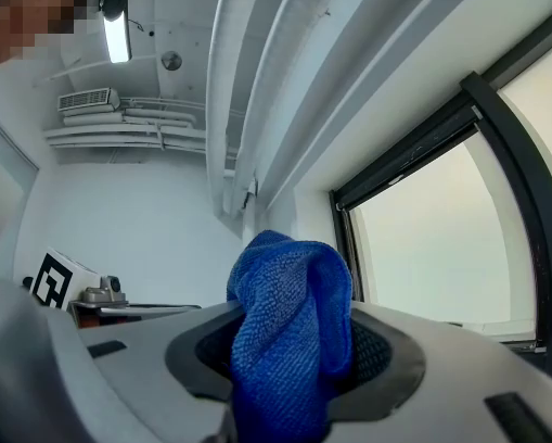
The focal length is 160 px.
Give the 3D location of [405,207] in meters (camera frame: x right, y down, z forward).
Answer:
(0.603, -0.060, 0.633)

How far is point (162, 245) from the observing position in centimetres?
160.3

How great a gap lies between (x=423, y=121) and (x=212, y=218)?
1991 mm

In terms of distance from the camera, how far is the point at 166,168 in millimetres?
1868

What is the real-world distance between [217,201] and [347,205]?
119.7 centimetres

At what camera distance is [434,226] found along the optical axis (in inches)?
19.59

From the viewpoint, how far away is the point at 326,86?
0.551 m

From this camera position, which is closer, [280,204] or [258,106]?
[258,106]

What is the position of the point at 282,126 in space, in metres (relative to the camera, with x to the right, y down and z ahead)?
(0.027, -0.498, 0.784)

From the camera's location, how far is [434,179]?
1.611 feet

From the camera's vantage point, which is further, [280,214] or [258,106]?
[280,214]

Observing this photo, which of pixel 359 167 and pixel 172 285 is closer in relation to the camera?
pixel 359 167

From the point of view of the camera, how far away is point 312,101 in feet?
2.070

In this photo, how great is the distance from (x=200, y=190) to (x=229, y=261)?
0.924 metres

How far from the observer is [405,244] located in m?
0.628

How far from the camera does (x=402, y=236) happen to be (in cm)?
64.3

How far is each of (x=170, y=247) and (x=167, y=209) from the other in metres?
0.444

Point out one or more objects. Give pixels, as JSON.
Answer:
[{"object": "cloth", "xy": [289, 340]}]
